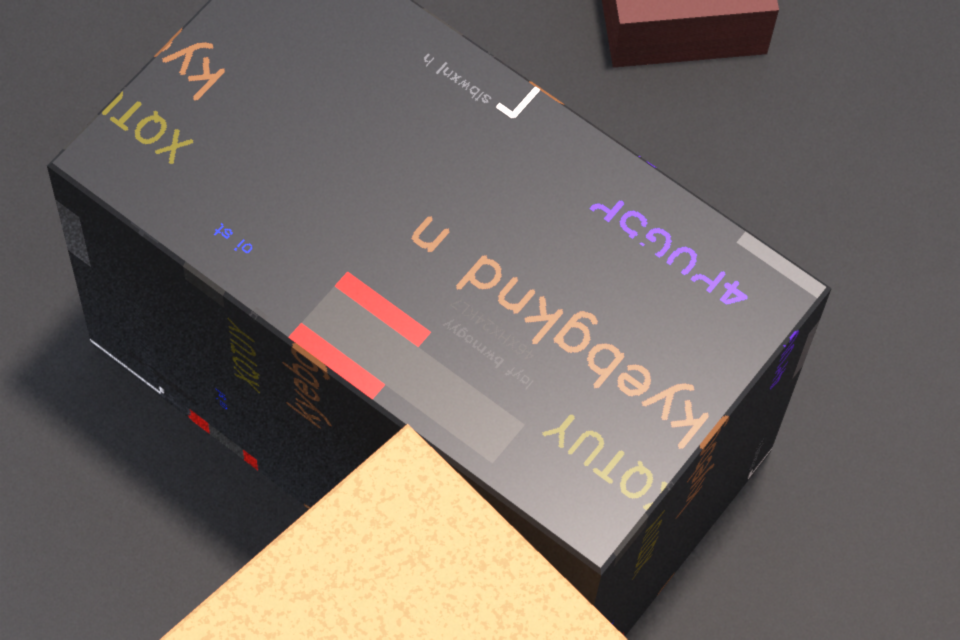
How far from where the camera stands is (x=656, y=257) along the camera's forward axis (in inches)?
18.07

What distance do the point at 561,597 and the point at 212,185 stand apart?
0.347 ft

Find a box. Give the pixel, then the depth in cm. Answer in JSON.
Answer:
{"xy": [431, 282], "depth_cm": 45.5}

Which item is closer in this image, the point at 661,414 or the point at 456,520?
the point at 456,520

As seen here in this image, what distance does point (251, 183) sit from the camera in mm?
462

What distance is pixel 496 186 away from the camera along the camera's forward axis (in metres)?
0.464

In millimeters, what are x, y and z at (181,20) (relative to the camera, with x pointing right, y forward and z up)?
(-67, 570, 67)

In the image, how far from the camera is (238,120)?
0.468 metres

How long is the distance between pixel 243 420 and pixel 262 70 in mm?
74

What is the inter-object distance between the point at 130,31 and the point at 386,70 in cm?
11.4

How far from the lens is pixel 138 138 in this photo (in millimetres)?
465

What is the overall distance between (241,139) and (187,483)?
3.52 inches

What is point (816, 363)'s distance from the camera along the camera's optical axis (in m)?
0.540

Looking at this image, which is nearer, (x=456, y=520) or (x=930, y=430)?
(x=456, y=520)

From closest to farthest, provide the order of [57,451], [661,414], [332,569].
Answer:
[332,569] → [661,414] → [57,451]

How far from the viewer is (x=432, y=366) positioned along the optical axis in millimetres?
448

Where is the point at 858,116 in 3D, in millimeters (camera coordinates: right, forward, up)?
(84, 566, 45)

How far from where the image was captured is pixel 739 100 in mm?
566
